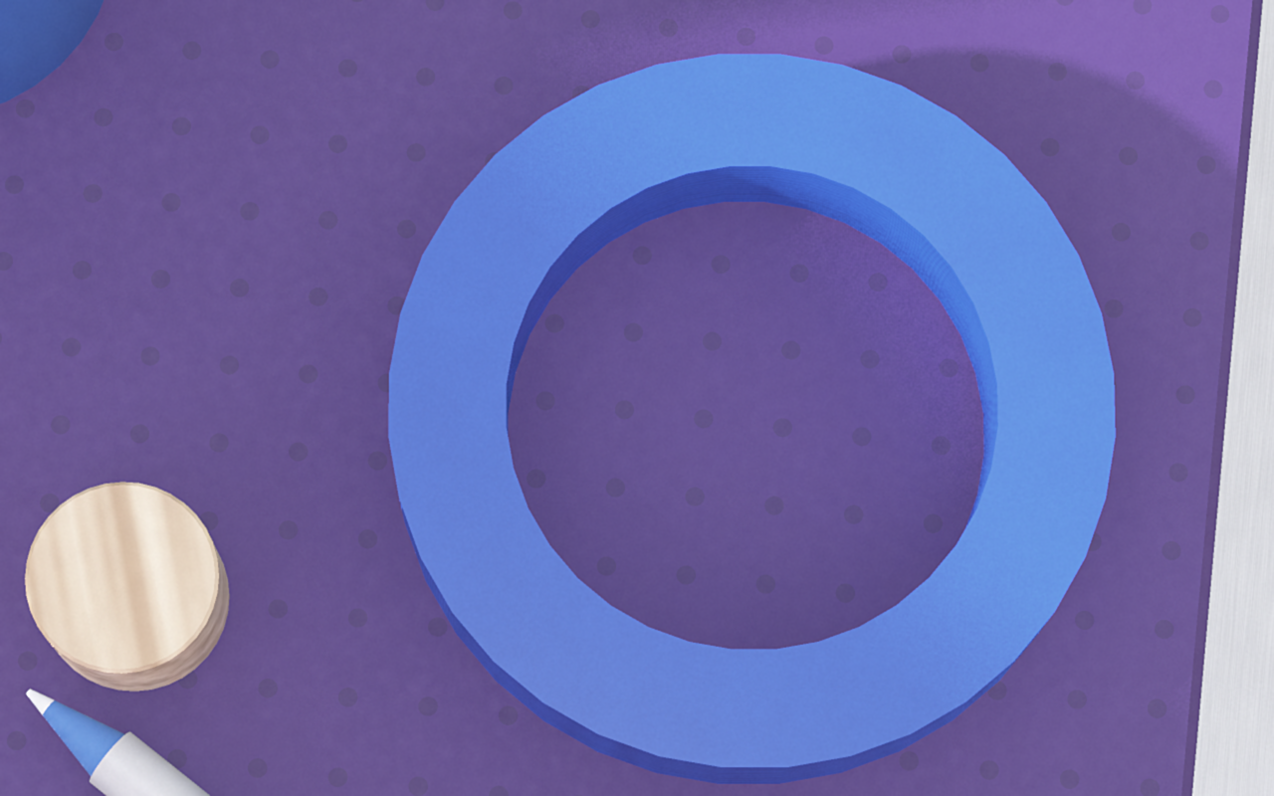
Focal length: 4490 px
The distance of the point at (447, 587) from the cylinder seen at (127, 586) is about 4.9cm.
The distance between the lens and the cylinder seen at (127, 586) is 68.6cm.
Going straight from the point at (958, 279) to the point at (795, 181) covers 3.1cm.
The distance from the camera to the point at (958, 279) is 69.5cm.
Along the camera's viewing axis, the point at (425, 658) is 70.7cm out.
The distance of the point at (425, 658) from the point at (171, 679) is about 4.0cm.
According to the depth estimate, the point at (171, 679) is 70.2cm from the camera.
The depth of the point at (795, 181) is 70.5cm.
